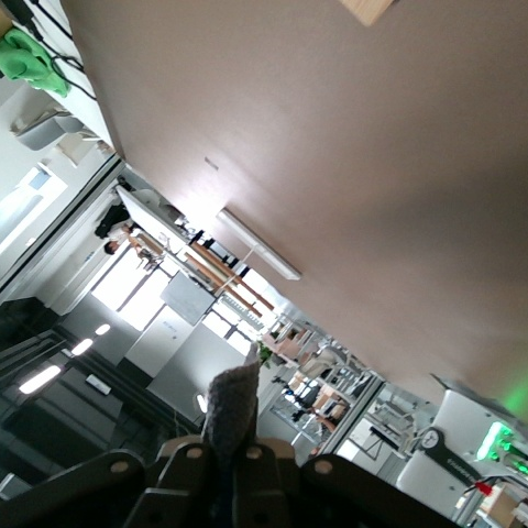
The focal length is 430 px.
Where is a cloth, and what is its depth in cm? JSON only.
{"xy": [17, 54], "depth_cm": 88.8}
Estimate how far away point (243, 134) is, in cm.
52.8
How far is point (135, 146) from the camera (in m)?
1.048
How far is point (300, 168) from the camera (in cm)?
49.7
